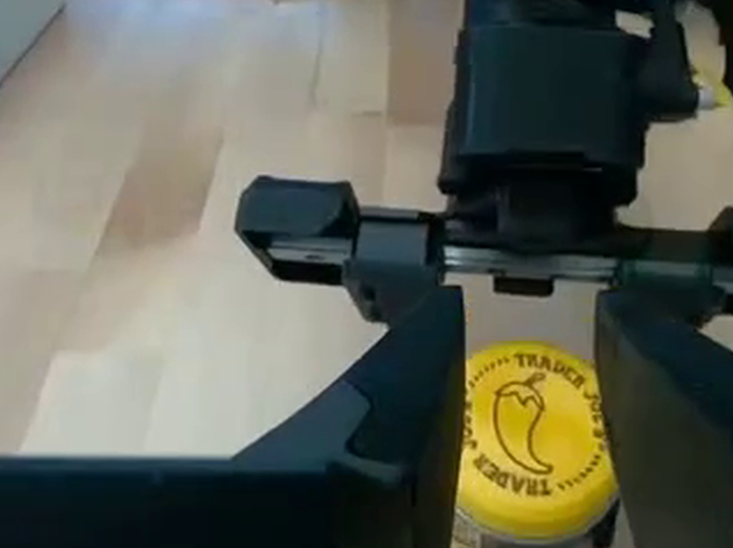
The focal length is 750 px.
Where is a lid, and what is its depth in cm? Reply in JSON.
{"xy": [535, 491], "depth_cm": 17.4}
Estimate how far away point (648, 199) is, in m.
0.41
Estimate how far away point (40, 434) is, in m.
0.30
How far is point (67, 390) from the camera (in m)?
0.31
